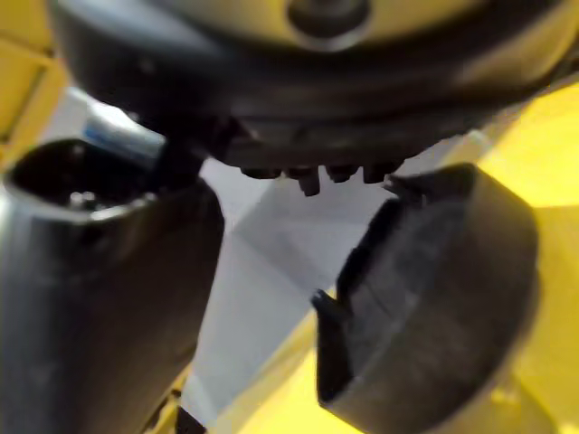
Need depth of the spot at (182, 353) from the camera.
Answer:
approximately 73 millimetres
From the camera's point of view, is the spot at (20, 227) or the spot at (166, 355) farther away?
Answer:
the spot at (166, 355)
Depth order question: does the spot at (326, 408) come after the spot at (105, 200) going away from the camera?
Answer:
yes
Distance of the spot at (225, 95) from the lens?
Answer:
approximately 49 millimetres
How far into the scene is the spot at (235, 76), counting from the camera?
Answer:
approximately 47 millimetres
